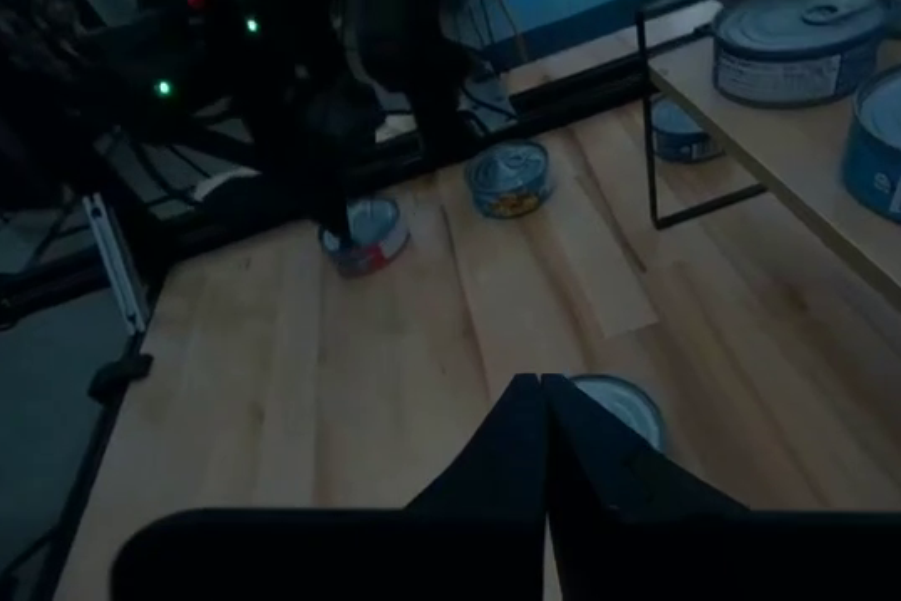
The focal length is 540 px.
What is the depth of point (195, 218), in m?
0.66
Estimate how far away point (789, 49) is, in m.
0.27
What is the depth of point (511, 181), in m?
0.52
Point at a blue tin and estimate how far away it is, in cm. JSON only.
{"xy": [506, 174], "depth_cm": 52.9}
